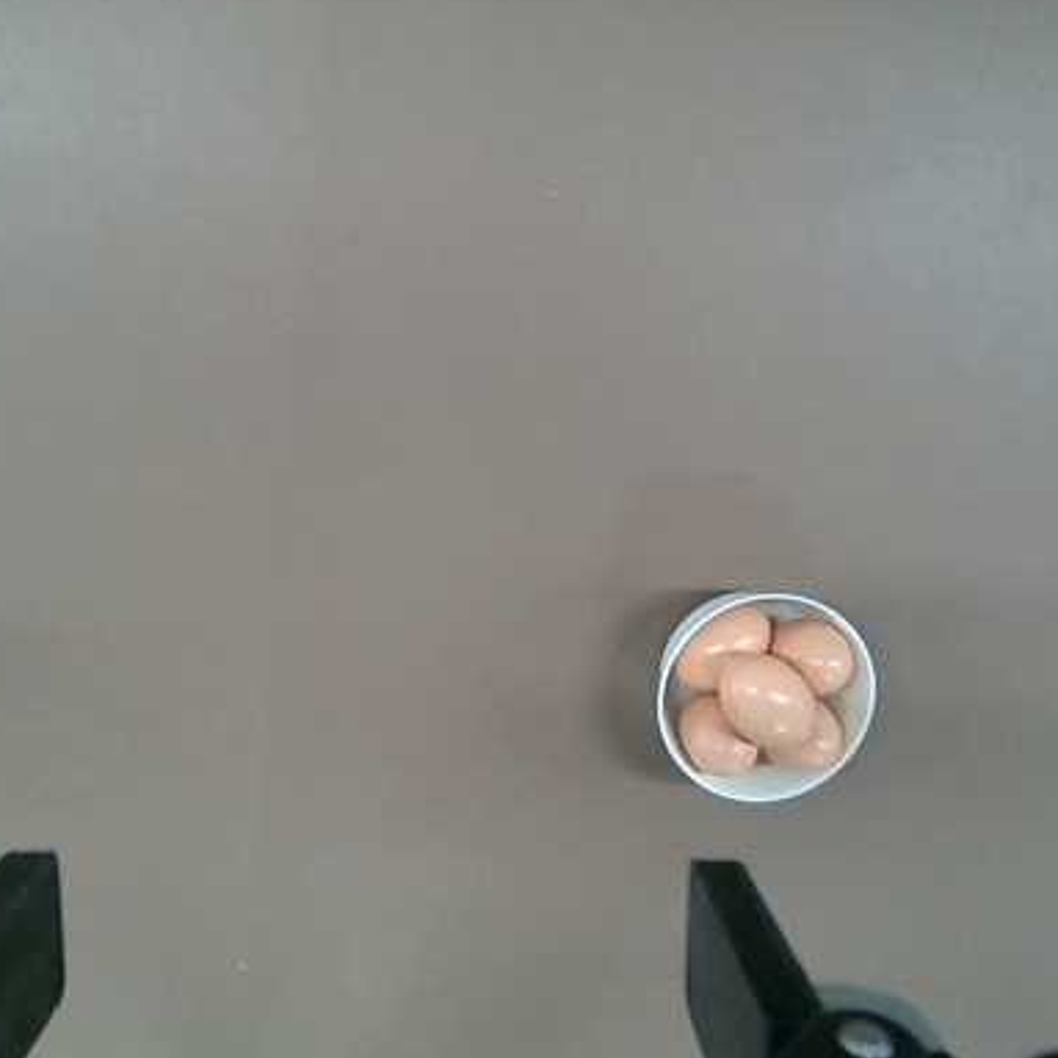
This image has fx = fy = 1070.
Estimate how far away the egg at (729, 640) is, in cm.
59.0
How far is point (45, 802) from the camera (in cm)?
61.6
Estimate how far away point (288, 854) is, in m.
0.627
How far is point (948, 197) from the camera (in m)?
0.574
